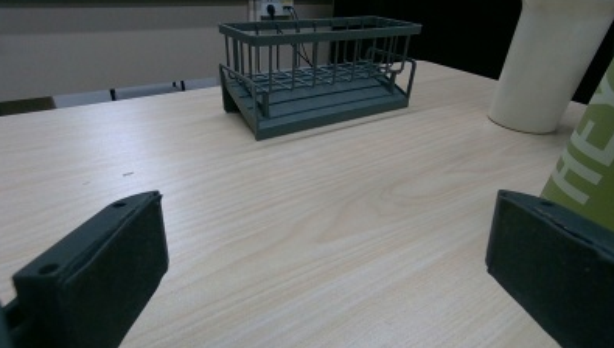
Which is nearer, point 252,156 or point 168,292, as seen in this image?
point 168,292

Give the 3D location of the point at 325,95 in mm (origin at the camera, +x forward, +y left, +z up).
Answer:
(416, -23, 96)

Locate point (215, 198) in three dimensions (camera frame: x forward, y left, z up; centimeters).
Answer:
(26.5, 7.2, -1.9)

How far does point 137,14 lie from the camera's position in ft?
4.44

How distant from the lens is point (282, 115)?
0.37 m

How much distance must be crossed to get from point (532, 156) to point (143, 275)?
393mm

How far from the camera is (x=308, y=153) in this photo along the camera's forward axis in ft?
1.11

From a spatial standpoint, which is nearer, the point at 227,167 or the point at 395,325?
the point at 395,325

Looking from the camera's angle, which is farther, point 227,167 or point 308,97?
point 308,97

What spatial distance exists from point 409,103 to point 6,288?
0.46m

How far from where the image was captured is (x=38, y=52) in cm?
125.0

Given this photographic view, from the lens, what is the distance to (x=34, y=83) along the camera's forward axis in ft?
4.26

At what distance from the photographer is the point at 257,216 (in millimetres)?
247

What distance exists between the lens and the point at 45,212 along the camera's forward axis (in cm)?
24.0

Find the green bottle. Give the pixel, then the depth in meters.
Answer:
[600,170], 0.172 meters

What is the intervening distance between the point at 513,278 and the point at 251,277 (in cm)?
14.6

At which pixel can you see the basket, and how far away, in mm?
[317, 73], 447 mm

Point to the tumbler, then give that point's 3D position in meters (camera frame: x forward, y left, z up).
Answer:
(551, 61), at (0.366, -0.262, 0.121)

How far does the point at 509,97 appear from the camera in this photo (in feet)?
1.33

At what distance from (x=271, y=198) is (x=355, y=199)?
0.07m
